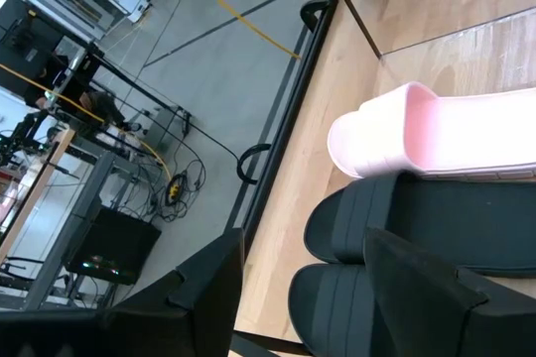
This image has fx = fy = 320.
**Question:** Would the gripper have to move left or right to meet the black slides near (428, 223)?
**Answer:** Right

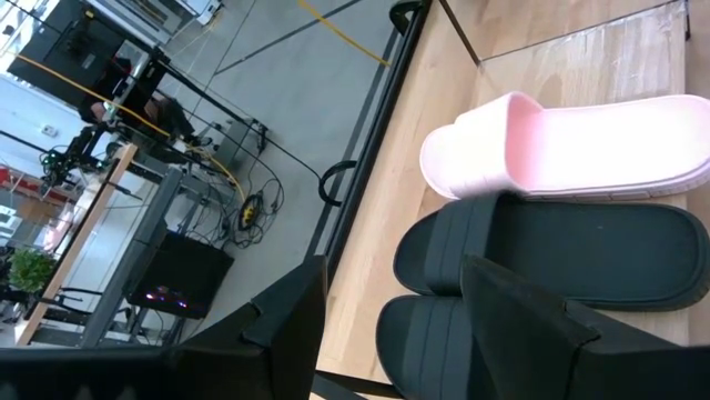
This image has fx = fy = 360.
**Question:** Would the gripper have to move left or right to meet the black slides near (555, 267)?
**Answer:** Right

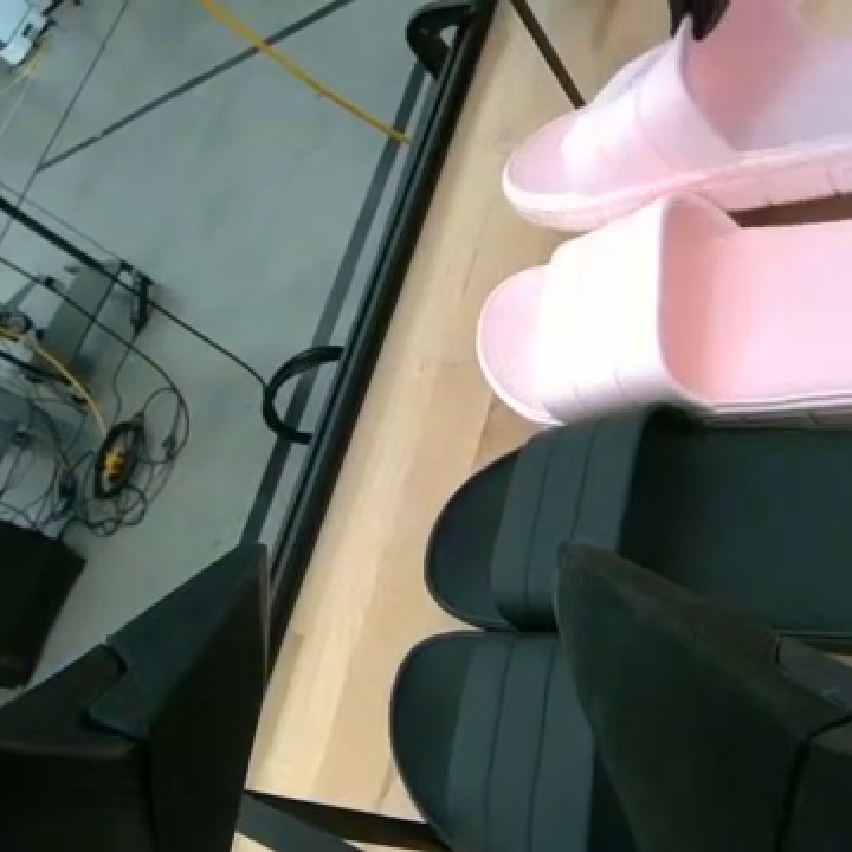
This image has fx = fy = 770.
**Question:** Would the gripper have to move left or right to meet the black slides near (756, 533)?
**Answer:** Right

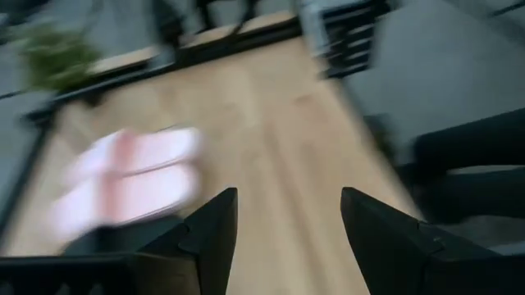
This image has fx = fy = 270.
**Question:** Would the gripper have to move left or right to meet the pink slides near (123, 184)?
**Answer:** Left

